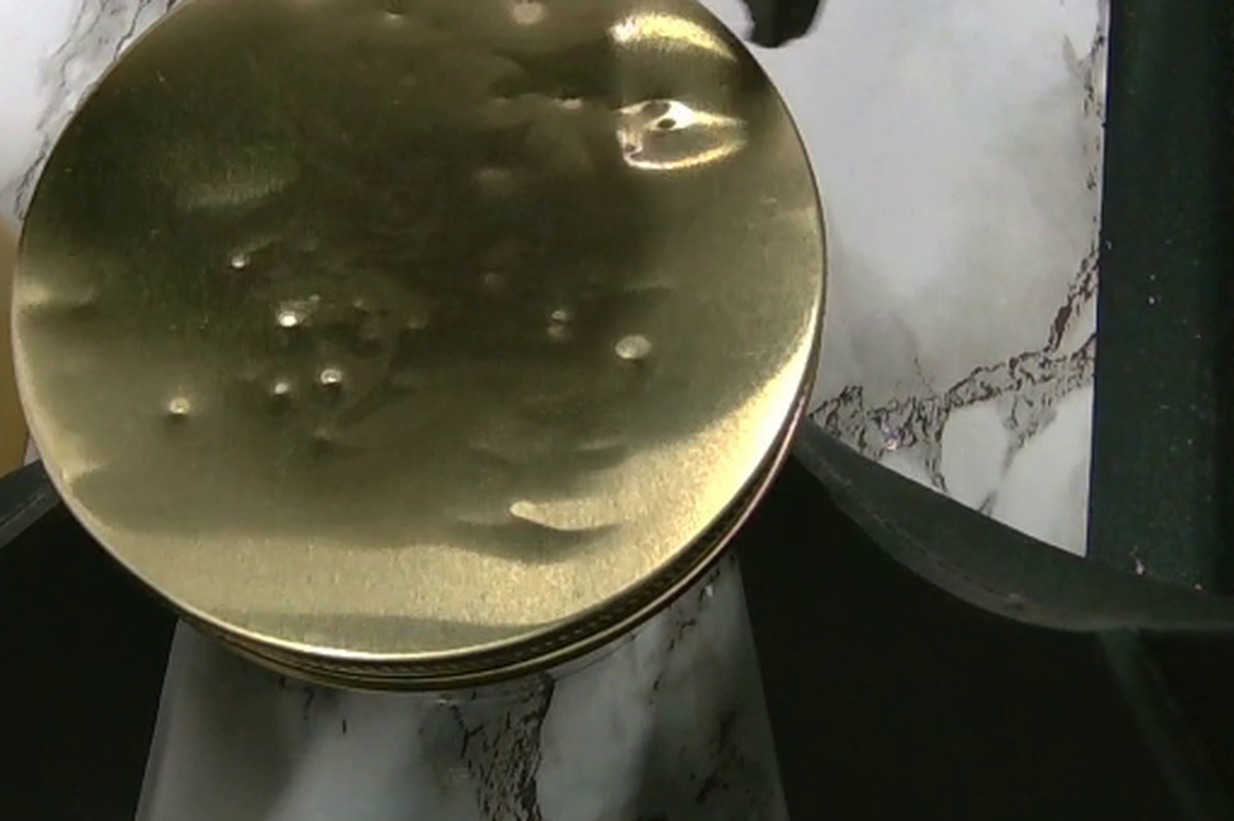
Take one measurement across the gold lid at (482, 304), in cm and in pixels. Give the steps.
Real size ≈ 7.9 cm
Edge pixels: (15, 304), (822, 304)
Size in the image = 822 − 15 = 807 px
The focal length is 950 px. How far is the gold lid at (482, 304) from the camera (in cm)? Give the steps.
Distance = focal length × real size / size in the image = 950 × 7.9 / 807 = 9.3 cm
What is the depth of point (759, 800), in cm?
12.9
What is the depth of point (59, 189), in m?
0.098
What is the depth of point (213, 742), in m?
0.139
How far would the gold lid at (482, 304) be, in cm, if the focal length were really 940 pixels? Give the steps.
Distance = focal length × real size / size in the image = 940 × 7.9 / 807 = 9.2 cm
